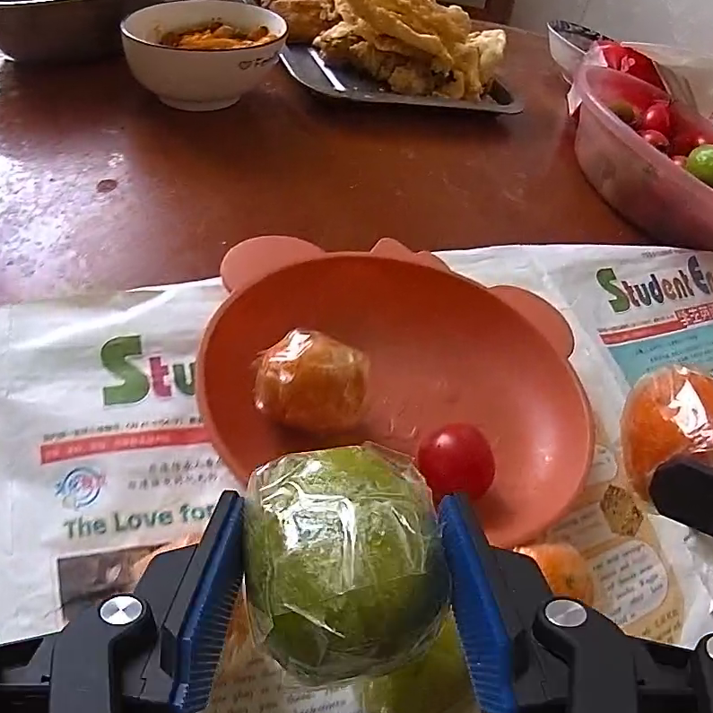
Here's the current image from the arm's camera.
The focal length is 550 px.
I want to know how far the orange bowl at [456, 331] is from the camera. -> Approximately 24.8 cm.
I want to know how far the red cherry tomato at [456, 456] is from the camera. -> Approximately 19.2 cm.
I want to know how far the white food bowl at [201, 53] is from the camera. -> Approximately 28.3 cm.
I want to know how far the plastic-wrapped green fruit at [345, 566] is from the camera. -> Approximately 9.6 cm.
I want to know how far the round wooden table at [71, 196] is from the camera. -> Approximately 27.0 cm.
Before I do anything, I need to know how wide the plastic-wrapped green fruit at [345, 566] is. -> 3.9 cm, roughly.
